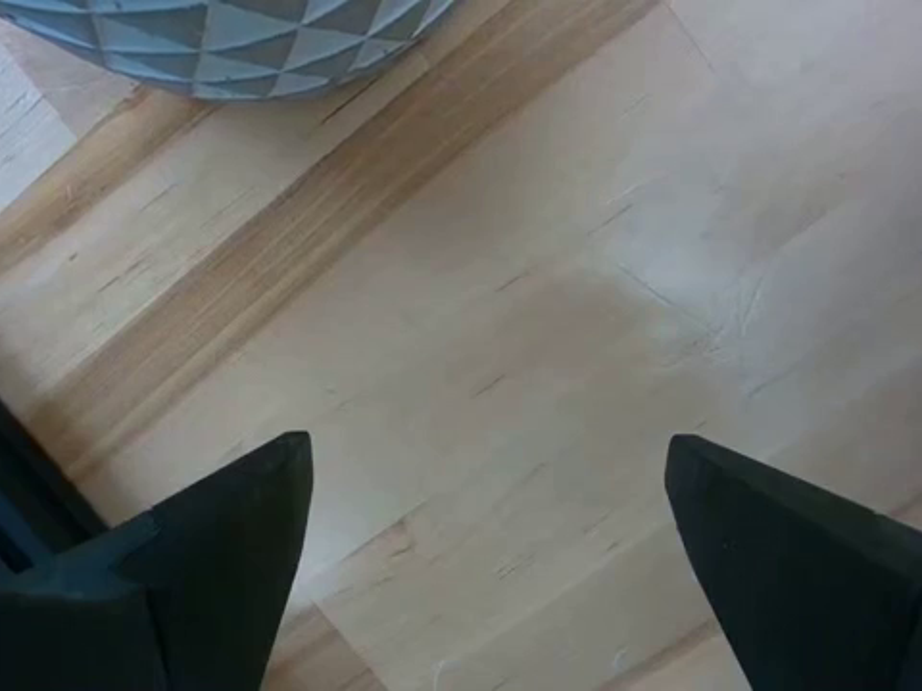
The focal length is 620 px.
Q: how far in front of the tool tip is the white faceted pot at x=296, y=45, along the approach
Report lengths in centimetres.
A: 3.0
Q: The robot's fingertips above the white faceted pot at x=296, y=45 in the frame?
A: no
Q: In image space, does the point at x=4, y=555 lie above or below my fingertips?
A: below
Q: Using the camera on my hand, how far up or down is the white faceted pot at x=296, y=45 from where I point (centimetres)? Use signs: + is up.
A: 7.0
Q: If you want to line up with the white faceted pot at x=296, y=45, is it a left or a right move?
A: left
